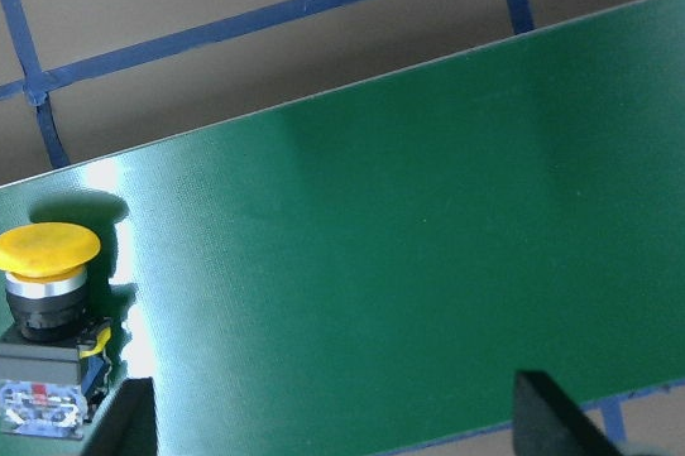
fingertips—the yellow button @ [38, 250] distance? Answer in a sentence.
The yellow button @ [38, 250] is 131 mm away.
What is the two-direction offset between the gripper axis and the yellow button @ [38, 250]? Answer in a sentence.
Shift 108 mm to the left and 23 mm up.
